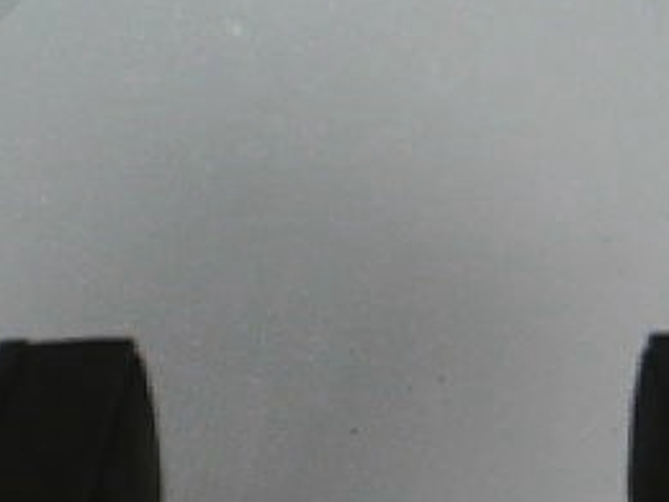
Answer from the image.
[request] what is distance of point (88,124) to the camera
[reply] 14.1 inches
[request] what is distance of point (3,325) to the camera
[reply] 13.6 inches
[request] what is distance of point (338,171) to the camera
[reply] 13.8 inches
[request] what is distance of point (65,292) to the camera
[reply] 13.6 inches
